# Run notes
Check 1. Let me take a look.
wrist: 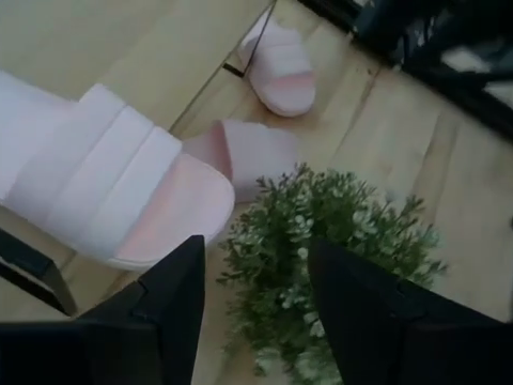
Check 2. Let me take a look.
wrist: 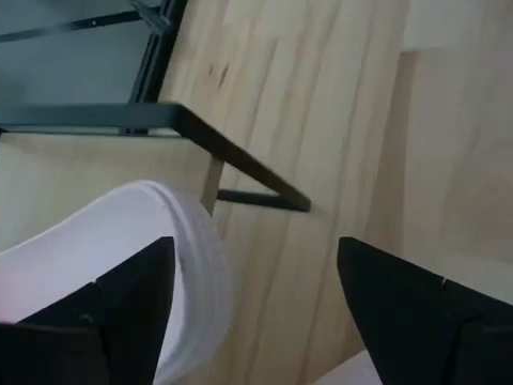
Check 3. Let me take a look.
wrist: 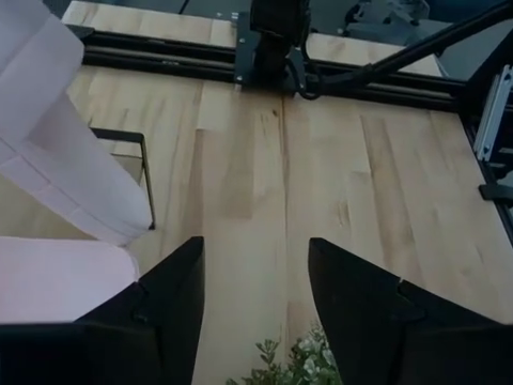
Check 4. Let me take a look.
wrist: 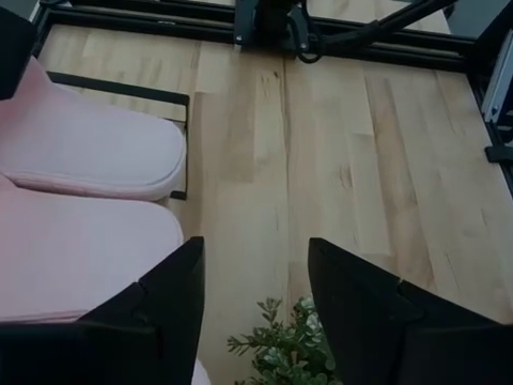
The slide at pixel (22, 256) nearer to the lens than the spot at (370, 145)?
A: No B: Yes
B: Yes
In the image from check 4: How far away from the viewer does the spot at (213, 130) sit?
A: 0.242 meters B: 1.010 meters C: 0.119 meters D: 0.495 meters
D: 0.495 meters
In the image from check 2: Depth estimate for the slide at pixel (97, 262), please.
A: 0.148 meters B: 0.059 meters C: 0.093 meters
A: 0.148 meters
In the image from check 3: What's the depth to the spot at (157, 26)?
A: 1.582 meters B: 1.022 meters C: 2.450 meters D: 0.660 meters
D: 0.660 meters
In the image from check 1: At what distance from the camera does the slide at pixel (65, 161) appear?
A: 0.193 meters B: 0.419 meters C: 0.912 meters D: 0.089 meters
A: 0.193 meters
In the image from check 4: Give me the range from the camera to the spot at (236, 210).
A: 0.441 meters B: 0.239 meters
A: 0.441 meters
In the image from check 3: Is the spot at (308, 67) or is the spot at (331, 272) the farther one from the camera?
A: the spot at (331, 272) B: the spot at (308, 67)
B: the spot at (308, 67)
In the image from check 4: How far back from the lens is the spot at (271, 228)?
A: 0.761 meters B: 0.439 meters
B: 0.439 meters
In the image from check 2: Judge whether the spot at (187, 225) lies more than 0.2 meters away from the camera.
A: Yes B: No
B: No
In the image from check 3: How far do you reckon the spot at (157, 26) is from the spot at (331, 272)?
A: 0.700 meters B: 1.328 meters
A: 0.700 meters
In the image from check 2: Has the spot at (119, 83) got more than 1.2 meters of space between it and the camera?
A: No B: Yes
B: Yes
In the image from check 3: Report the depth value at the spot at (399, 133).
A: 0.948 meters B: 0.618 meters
B: 0.618 meters
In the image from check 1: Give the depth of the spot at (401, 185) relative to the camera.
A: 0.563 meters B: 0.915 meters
A: 0.563 meters
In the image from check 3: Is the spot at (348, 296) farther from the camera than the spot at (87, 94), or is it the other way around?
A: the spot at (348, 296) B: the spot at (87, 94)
B: the spot at (87, 94)
